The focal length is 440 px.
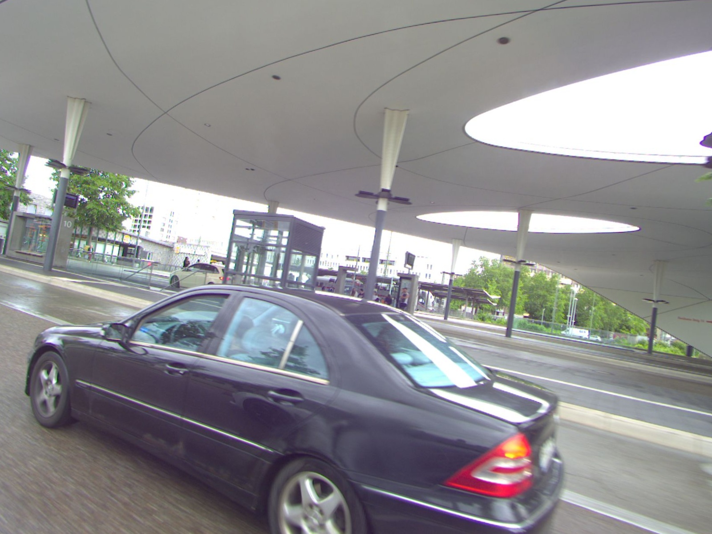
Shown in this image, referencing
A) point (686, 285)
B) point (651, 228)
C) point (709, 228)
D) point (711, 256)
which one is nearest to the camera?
point (709, 228)

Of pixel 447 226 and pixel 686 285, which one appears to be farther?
pixel 686 285

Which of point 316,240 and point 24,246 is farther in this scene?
point 24,246

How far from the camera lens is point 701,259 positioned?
28.8m

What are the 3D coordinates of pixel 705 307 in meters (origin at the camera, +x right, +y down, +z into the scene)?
(30.03, 3.38, 38.05)

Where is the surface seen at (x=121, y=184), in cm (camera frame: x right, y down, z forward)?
(-2437, -823, 4550)

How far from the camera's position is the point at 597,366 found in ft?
53.3

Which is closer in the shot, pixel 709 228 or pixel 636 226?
pixel 709 228

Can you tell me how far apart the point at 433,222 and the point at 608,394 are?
25756 millimetres

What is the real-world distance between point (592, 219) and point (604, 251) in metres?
7.72

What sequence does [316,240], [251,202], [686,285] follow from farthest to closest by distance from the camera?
1. [686,285]
2. [251,202]
3. [316,240]

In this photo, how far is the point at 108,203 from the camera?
44114 millimetres

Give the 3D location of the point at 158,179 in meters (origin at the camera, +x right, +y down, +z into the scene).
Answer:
(-14.27, -6.06, 31.70)

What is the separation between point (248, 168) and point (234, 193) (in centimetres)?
814

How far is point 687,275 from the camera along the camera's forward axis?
115ft

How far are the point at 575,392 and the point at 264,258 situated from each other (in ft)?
38.9

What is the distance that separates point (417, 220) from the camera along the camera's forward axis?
33.5m

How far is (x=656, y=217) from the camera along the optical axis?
2139cm

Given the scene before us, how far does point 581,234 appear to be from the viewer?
2952 centimetres

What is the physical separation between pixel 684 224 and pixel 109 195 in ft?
156

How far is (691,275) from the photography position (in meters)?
34.9

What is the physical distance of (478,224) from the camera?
3337 cm

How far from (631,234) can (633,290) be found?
1672 cm
